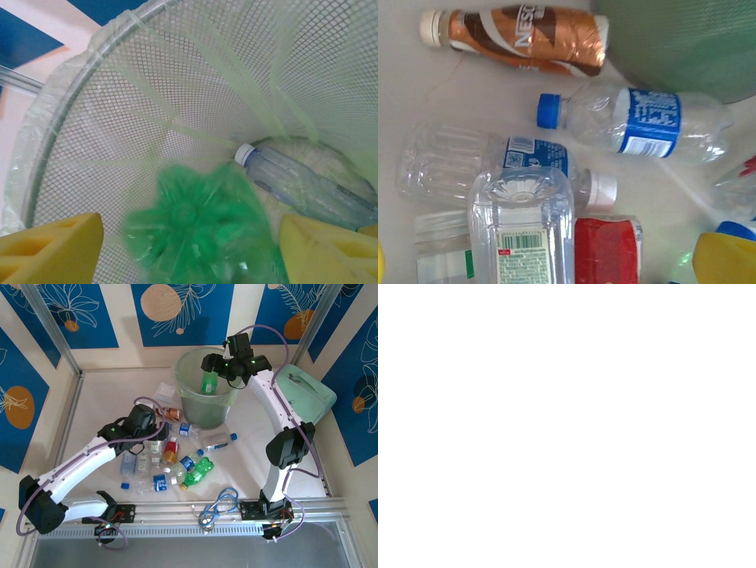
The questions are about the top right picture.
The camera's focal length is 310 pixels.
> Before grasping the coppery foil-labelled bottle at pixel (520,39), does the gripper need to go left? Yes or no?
yes
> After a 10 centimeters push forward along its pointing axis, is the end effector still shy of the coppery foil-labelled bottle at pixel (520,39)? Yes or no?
yes
